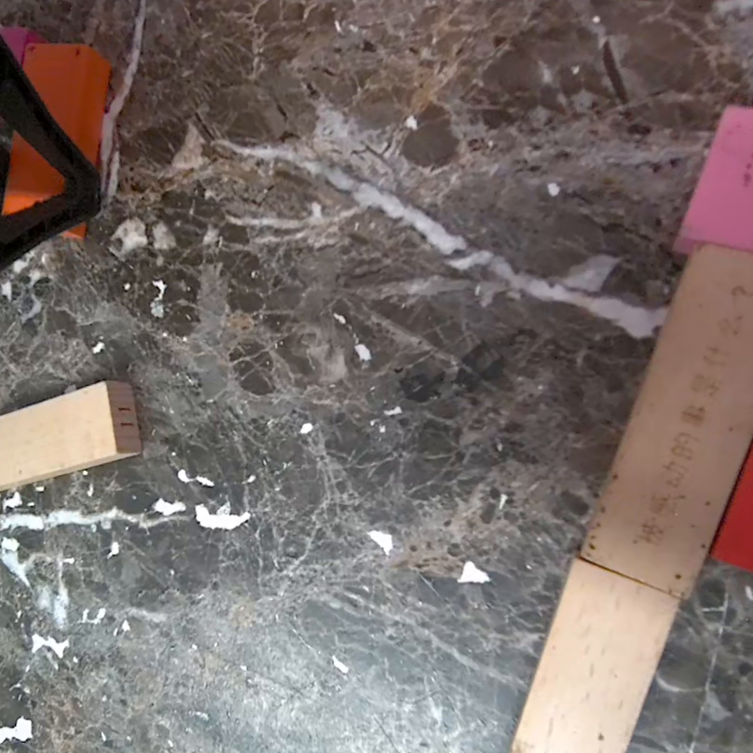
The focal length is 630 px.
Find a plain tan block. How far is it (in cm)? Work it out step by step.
Pixel: (71, 432)
Edges: (40, 402), (60, 474)
Span in pixels = sqrt((60 - 40)^2 + (474 - 402)^2) = 75 px
True span ≈ 2.6 cm
Depth = focal length * true span / span in pixels = 630 * 2.6 / 75 = 21.8 cm
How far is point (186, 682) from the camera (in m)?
0.224
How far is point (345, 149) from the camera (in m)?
0.197
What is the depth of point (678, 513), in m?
0.148
